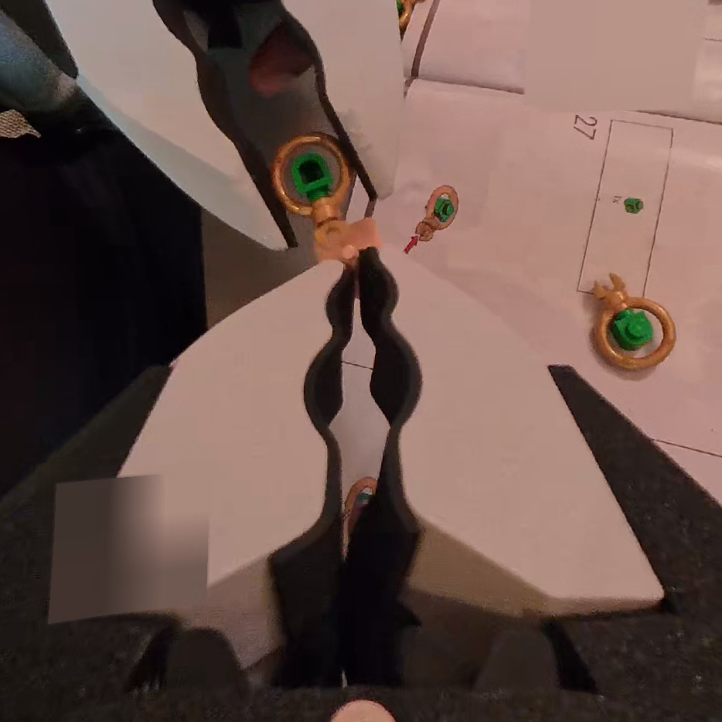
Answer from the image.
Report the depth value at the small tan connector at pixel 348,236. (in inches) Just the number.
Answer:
5.4
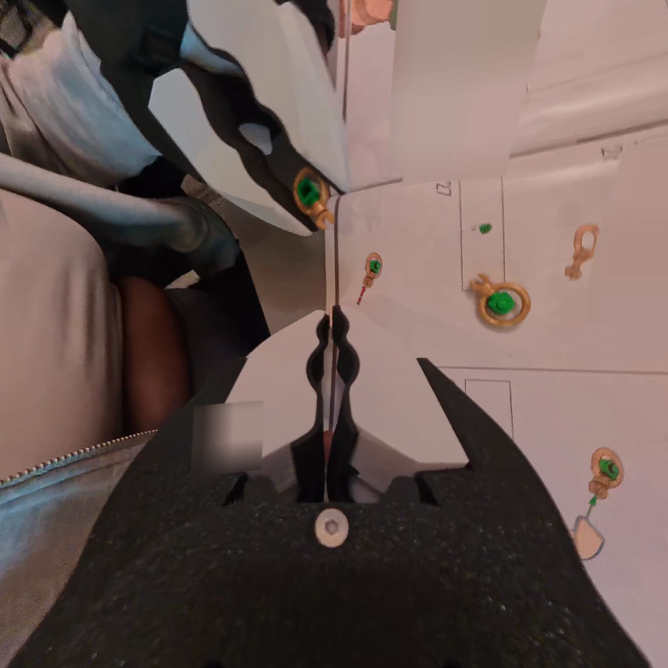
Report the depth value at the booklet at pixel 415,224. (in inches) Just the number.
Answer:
5.7
